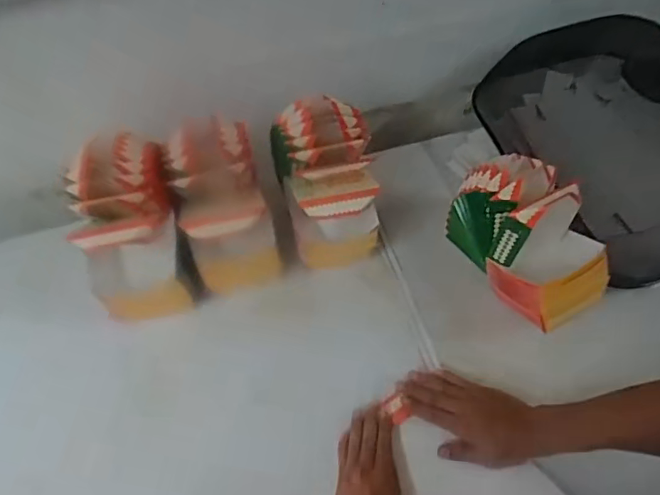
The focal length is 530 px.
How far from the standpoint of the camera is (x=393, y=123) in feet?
3.255

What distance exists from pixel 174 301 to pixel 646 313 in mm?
655

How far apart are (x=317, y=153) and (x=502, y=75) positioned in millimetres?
496

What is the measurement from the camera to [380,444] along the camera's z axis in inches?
25.46

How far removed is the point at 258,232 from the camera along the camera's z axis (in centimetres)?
68.3

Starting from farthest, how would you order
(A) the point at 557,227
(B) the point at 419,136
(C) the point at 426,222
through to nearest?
1. (B) the point at 419,136
2. (C) the point at 426,222
3. (A) the point at 557,227

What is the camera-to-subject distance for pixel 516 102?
1.033m

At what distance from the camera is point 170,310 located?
0.744 meters

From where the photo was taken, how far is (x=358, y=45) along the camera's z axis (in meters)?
0.893

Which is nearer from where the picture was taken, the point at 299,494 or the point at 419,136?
the point at 299,494

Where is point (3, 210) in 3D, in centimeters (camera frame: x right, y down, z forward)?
(-51.2, -5.9, 83.6)

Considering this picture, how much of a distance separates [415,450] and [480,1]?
702 mm

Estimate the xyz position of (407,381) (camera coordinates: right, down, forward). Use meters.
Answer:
(0.099, 0.172, 0.685)

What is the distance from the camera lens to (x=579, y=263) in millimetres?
684

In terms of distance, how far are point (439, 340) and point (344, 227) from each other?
22.3 cm

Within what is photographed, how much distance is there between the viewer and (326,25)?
0.831 meters

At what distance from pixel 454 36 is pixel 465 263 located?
0.414m

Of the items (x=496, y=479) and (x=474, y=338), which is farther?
(x=474, y=338)

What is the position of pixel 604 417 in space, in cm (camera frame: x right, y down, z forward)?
(28.0, 17.3, 54.3)

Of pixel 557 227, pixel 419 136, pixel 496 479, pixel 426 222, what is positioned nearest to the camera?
pixel 496 479

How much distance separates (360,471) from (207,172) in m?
0.397

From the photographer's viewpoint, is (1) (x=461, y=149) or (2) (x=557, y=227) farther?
(1) (x=461, y=149)

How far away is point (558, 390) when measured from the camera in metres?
0.715
